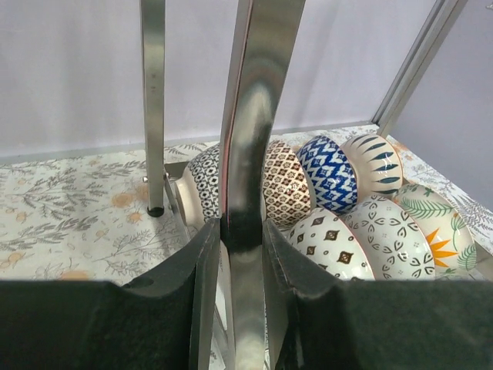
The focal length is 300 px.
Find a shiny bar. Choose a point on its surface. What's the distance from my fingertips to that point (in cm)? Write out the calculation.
Where the fingertips would meet: pixel (241, 226), depth ≈ 14.9 cm
Shiny bar: pixel (151, 42), depth ≈ 26.0 cm
Forward = object depth - fingertip depth = 26.0 - 14.9 = 11.1 cm
Right of the fingertips ≈ -8.1 cm
Down from the fingertips ≈ -14.7 cm
Straight-line distance = √(forward² + right² + down²) = √(11.1² + (-8.1)² + (-14.7)²) = 20.1 cm
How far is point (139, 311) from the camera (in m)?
0.044
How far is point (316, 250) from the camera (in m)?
0.259
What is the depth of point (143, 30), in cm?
25.1
